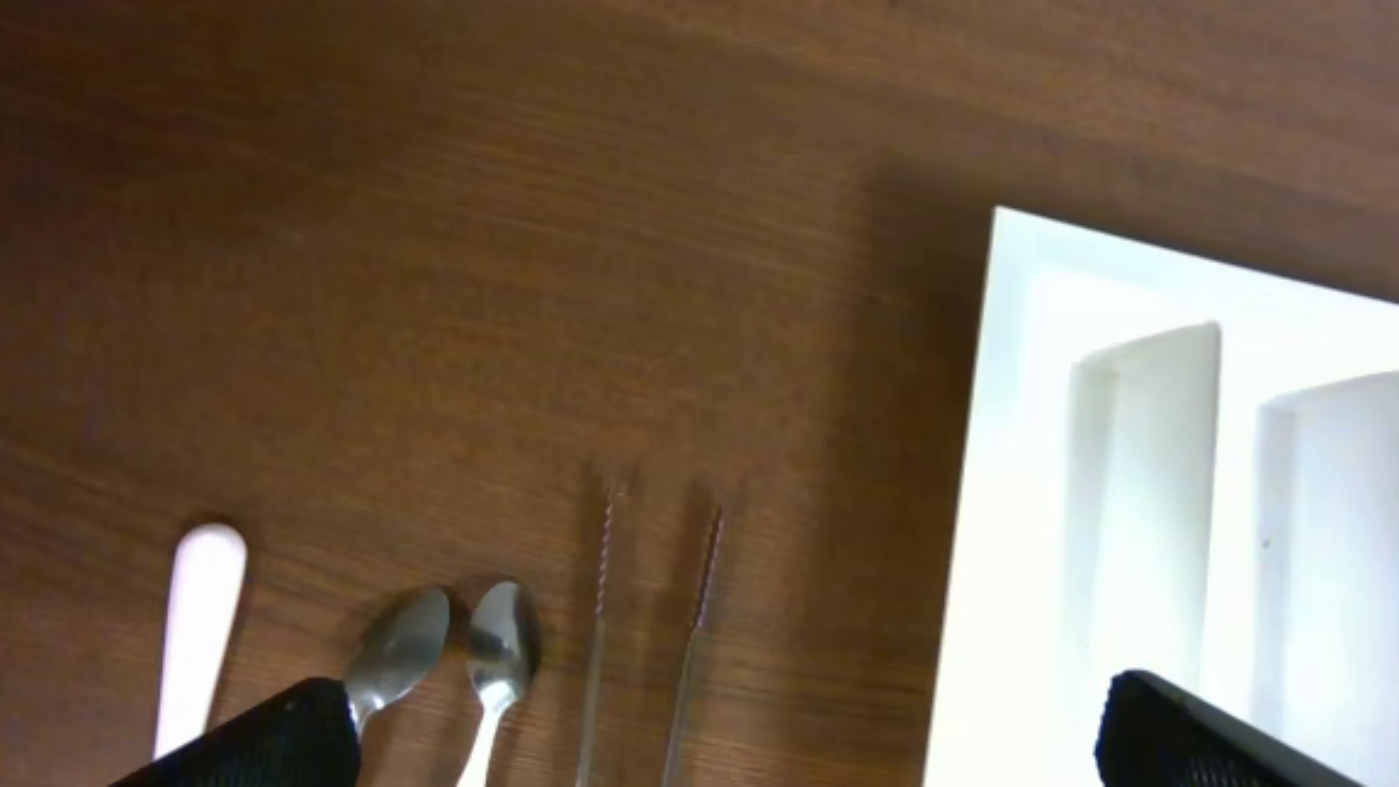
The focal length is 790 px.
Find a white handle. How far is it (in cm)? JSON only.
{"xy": [210, 555], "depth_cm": 27.1}
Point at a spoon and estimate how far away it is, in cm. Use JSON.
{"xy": [394, 664], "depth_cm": 26.4}
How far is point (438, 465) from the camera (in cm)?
29.1
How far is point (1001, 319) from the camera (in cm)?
27.2
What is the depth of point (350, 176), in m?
0.309
